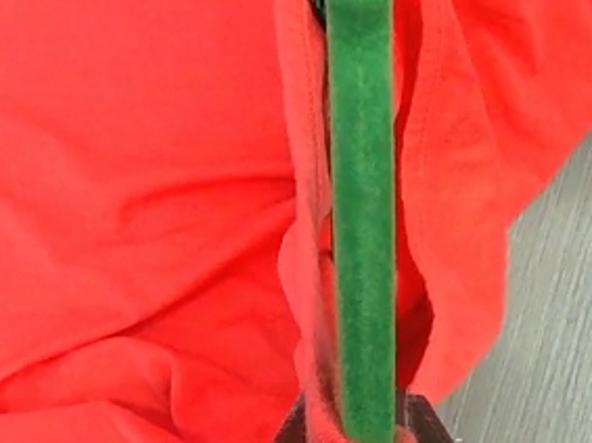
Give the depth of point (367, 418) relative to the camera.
9.6 cm
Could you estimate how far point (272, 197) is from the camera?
47.3 cm
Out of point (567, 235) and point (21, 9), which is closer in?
Point (567, 235)
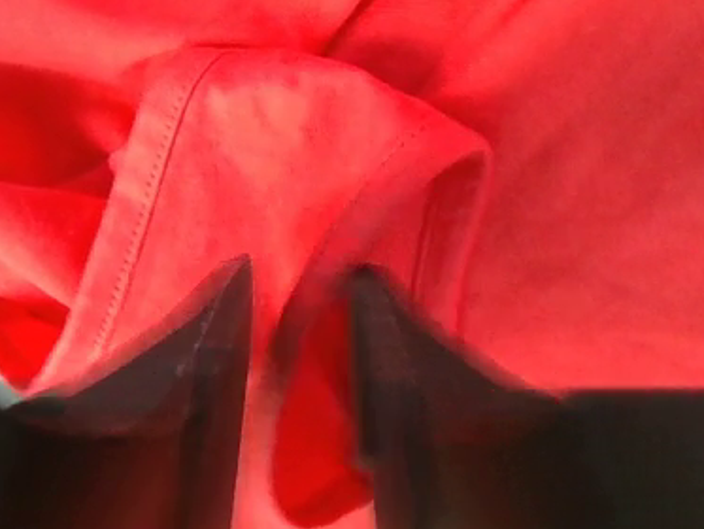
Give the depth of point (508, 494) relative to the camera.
4.7 cm
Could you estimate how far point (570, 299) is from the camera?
16.1 cm
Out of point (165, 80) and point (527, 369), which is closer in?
Point (165, 80)
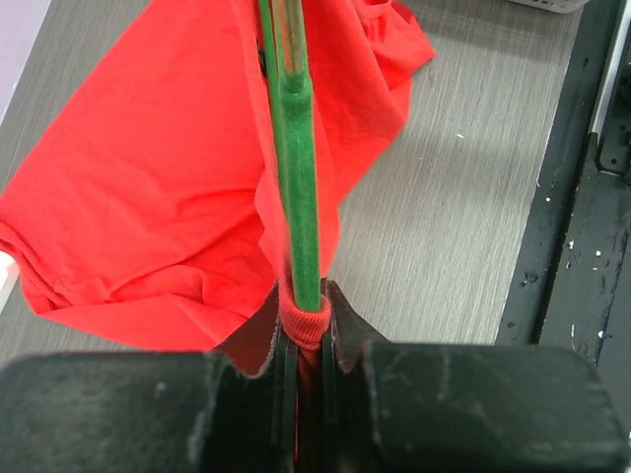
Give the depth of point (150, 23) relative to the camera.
52.3 cm
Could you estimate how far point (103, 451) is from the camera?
2.9 cm
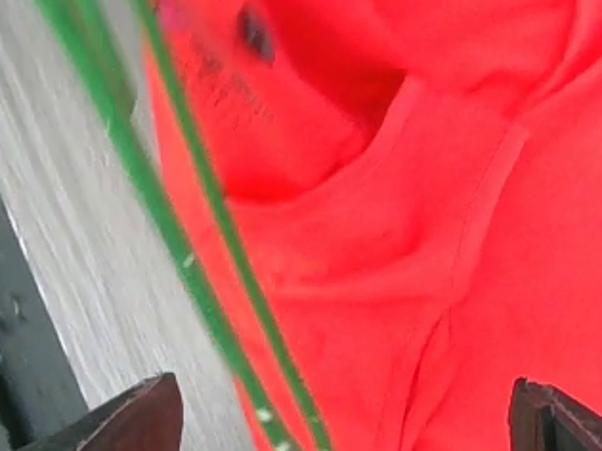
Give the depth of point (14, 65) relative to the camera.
41.3 cm
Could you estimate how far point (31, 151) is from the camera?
40.5 cm
